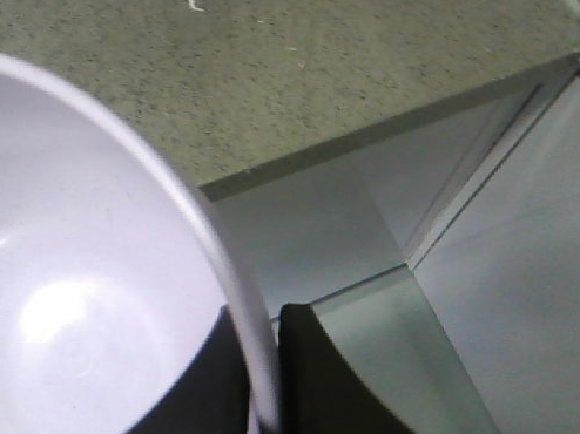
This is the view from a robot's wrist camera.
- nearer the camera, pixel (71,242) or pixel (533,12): Pixel (71,242).
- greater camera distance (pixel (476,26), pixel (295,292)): Pixel (295,292).
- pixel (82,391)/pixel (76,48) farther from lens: Pixel (76,48).
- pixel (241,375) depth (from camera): 89 millimeters.
